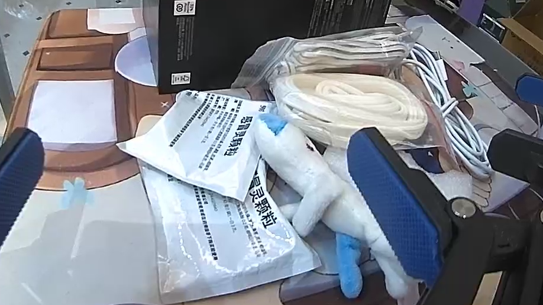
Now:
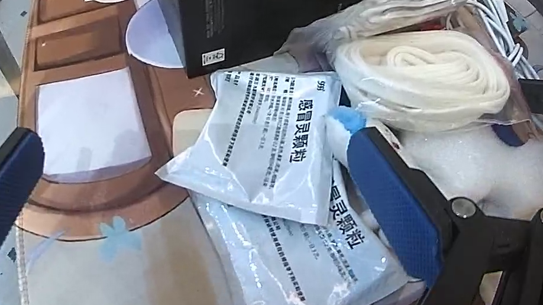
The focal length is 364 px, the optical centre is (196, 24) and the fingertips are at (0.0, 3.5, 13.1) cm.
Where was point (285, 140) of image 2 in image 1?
[224, 141]
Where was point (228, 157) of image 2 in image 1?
[175, 142]
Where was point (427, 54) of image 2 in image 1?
[354, 89]
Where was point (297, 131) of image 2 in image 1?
[235, 136]
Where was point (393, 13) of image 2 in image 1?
[323, 51]
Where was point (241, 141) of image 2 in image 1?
[188, 134]
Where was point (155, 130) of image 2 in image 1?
[124, 124]
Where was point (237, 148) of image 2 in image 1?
[183, 138]
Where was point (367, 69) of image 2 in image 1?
[295, 90]
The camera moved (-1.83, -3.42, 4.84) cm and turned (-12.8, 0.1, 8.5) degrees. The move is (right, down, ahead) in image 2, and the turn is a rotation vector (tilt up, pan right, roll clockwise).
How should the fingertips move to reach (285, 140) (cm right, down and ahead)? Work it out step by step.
In image 1: (224, 141)
Lens distortion: small
With the camera's turn undone = (224, 141) rotated by (12.8, -0.1, -8.5) degrees = (233, 51)
Disparity in y = 51 - 140 = -89 px
Pixels from centre = 51 - 24 = 27 px
Depth = (focal length × move down - pixels from centre × move ahead) / disparity = (364 × (-3.42) - 27 × 4.84) / (-89) = (-1244.88 - 130.68) / (-89) = -1375.56 / (-89) = 15.5 cm
Right of the camera ≈ 4.0 cm
Down from the camera ≈ 5.2 cm
Offset = (right, down, depth) - fingertips = (4.0, 5.2, 15.5) - (0.0, 3.5, 13.1) = (4.0, 1.7, 2.4) cm
Is that point where the fingertips would close? no
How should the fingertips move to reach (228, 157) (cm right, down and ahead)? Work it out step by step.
In image 1: (175, 142)
Lens distortion: small
With the camera's turn undone = (175, 142) rotated by (12.8, -0.1, -8.5) degrees = (186, 59)
Disparity in y = 59 - 157 = -98 px
Pixels from centre = 59 - 24 = 35 px
Depth = (focal length × move down - pixels from centre × move ahead) / disparity = (364 × (-3.42) - 35 × 4.84) / (-98) = (-1244.88 - 169.4) / (-98) = -1414.28 / (-98) = 14.4 cm
Right of the camera ≈ 1.3 cm
Down from the camera ≈ 5.5 cm
Offset = (right, down, depth) - fingertips = (1.3, 5.5, 14.4) - (0.0, 3.5, 13.1) = (1.3, 2.0, 1.3) cm
Is that point where the fingertips would close? no
